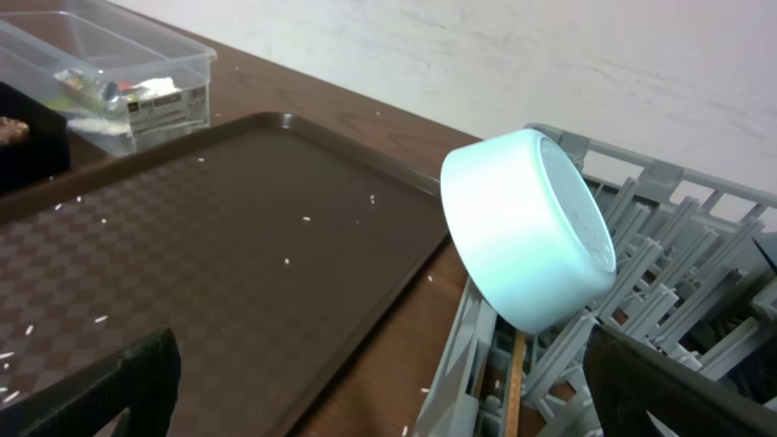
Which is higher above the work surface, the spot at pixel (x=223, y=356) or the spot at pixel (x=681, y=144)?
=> the spot at pixel (x=681, y=144)
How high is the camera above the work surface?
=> 243 millimeters
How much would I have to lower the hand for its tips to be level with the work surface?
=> 159 millimeters
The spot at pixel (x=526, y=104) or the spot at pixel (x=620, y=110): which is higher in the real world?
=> the spot at pixel (x=620, y=110)
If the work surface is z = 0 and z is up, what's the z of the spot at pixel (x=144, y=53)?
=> 59 millimeters
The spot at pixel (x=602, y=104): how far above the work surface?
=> 103 millimeters
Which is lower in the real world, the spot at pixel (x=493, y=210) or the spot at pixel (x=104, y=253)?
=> the spot at pixel (x=104, y=253)
